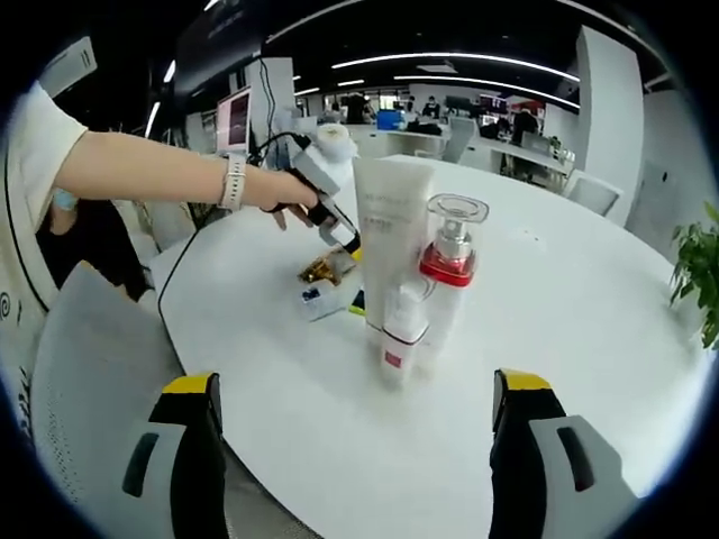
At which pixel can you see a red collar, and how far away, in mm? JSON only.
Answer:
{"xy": [449, 280], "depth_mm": 146}

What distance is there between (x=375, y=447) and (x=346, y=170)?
0.957 ft

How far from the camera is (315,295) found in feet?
1.031

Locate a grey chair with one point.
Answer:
(90, 372)

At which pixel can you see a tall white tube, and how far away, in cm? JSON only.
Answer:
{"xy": [389, 241], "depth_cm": 16.9}

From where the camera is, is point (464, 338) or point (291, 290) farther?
point (291, 290)

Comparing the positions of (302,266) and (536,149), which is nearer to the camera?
(302,266)

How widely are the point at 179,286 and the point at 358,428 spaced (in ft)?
1.258

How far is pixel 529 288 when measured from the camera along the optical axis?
0.299 m

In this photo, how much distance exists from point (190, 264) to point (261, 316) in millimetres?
255

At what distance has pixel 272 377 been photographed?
0.221 m

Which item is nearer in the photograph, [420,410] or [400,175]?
[400,175]

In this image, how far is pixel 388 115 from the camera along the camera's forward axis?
2.319 metres

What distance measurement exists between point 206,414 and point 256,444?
0.147 metres

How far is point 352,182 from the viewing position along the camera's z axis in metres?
0.723

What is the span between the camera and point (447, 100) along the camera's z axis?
162.35 inches

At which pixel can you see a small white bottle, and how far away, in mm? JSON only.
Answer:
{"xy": [399, 338], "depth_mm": 159}

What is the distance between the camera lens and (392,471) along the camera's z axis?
142 millimetres

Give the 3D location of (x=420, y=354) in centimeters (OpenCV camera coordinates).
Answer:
(5.8, 7.5, 20.0)

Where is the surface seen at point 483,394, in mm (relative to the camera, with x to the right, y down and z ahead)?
(126, 123, 188)

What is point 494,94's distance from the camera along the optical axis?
350.0 cm

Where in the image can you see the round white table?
(563, 338)
